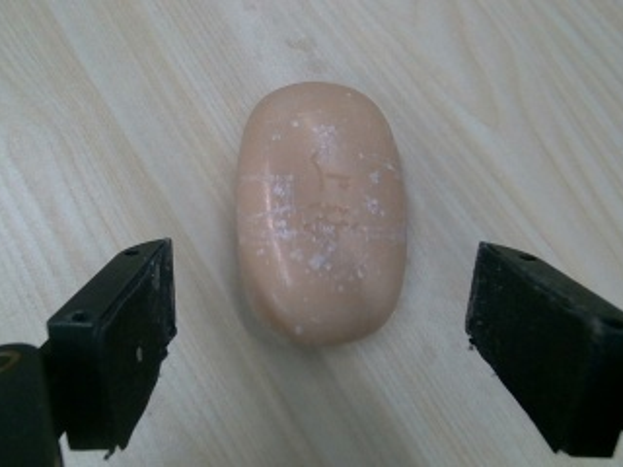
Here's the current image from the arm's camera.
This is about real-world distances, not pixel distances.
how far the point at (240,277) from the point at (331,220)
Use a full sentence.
Between the point at (240,277) and the point at (331,220), the distance is 0.043 metres.
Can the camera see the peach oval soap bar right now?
yep
